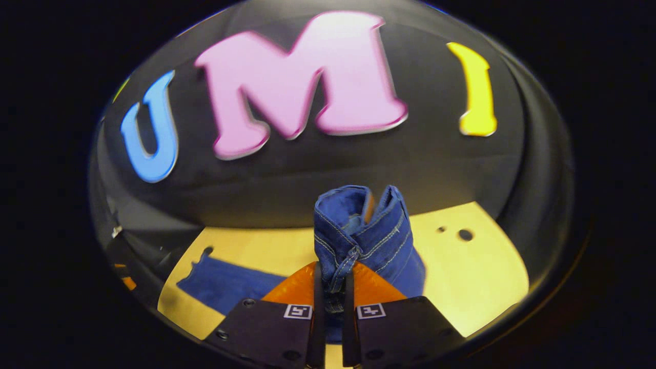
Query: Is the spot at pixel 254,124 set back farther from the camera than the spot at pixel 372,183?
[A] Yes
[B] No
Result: B
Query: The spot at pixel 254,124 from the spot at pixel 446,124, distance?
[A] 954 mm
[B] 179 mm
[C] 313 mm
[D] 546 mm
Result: C
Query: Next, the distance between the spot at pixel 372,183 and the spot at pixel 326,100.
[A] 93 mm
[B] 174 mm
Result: B
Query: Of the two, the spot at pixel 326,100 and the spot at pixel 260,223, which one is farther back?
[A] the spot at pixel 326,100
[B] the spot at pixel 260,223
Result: B
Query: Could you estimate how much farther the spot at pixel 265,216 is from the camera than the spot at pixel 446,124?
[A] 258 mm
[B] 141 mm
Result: B
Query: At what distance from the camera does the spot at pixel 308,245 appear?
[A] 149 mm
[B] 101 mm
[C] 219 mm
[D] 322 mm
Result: D
